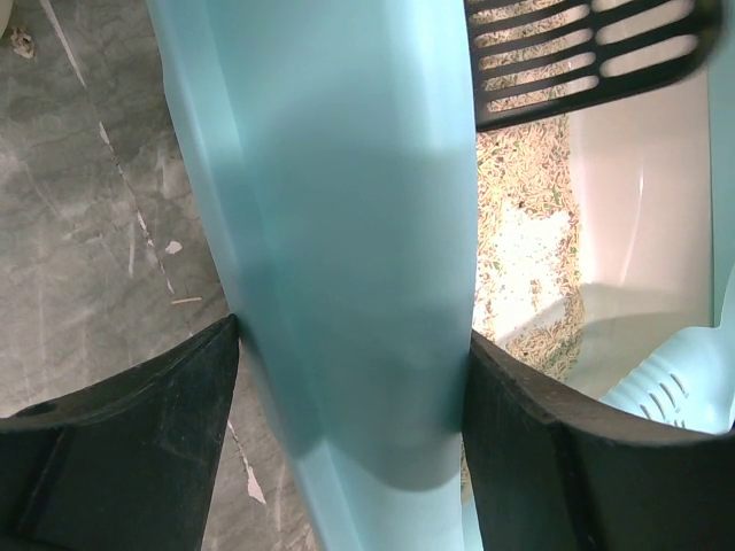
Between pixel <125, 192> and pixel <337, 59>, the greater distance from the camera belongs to pixel <125, 192>.
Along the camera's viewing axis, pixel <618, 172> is 34 centimeters out.
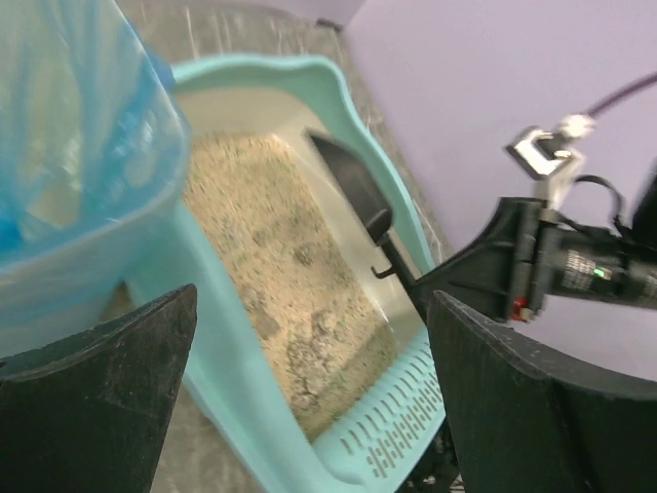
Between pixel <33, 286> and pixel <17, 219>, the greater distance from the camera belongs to pixel <17, 219>.
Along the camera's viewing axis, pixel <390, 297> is 58 centimeters out.
